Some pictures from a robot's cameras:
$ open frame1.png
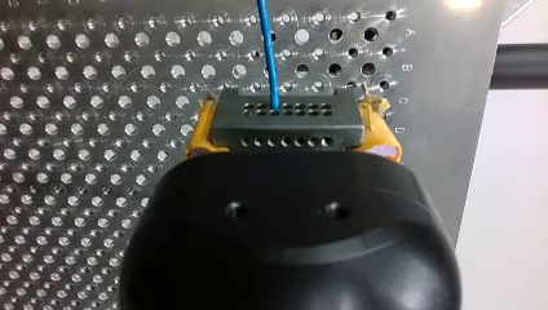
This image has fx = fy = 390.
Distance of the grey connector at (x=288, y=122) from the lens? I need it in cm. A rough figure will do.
12
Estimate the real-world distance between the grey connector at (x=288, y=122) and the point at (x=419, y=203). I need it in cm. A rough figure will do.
5
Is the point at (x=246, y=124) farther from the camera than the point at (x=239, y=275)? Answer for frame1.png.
yes
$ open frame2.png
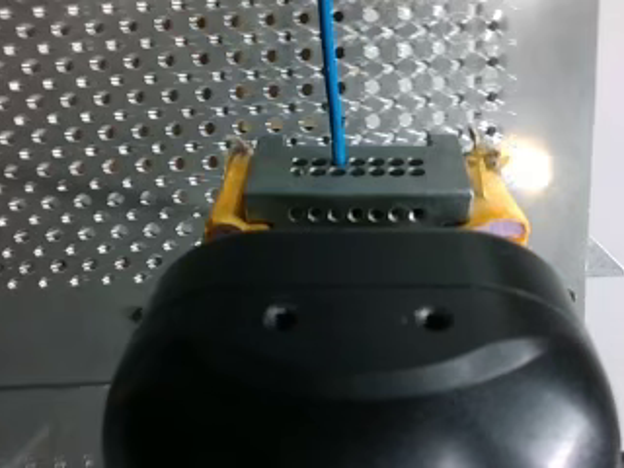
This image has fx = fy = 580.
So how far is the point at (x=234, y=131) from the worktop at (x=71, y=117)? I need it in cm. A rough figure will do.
10
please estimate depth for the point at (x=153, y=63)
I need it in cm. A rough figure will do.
35
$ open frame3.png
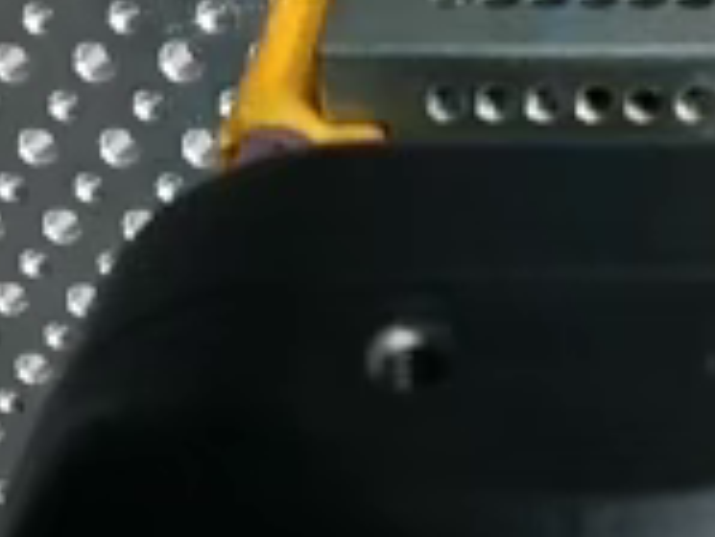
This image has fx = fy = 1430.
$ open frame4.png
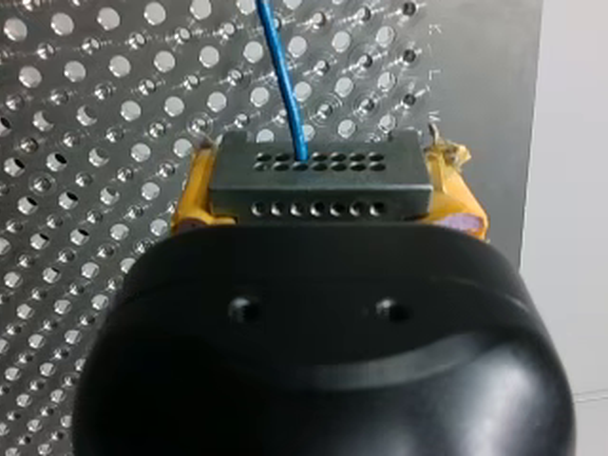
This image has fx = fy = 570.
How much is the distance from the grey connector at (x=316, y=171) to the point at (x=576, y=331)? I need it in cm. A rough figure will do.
130
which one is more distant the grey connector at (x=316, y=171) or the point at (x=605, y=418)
point at (x=605, y=418)
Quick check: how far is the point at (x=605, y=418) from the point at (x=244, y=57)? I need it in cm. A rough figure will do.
130
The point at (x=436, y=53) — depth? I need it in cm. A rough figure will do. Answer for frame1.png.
23
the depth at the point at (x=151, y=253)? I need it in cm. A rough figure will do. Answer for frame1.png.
8
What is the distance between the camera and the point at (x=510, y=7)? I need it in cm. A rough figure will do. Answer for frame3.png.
12
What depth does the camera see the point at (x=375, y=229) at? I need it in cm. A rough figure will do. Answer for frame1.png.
7
